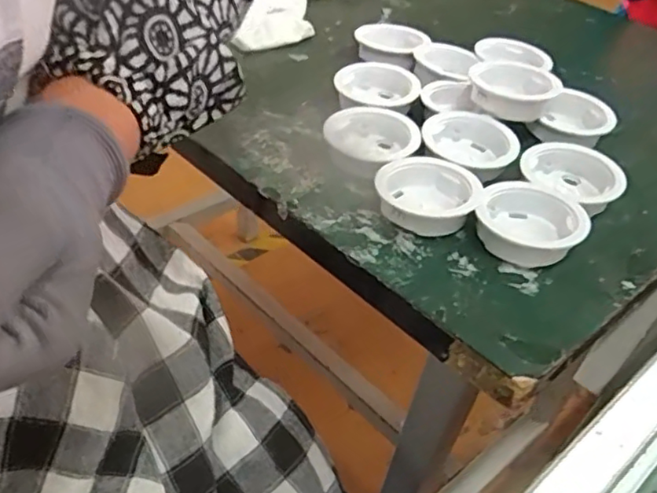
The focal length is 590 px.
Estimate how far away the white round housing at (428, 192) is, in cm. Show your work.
Opposite edges: (374, 188), (483, 188)
True size: about 7.7 cm
Apparent size = 483 - 374 = 109 px
Distance from the camera = focal length * true size / apparent size = 590 * 7.7 / 109 = 41.7 cm
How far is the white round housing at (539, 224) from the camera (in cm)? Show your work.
Opposite edges: (474, 224), (591, 224)
True size: about 8.0 cm
Apparent size = 591 - 474 = 117 px
Distance from the camera = focal length * true size / apparent size = 590 * 8.0 / 117 = 40.3 cm
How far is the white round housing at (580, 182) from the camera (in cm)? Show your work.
Opposite edges: (529, 147), (620, 197)
True size: about 7.7 cm
Apparent size = sqrt((620 - 529)^2 + (197 - 147)^2) = 104 px
Distance from the camera = focal length * true size / apparent size = 590 * 7.7 / 104 = 43.7 cm
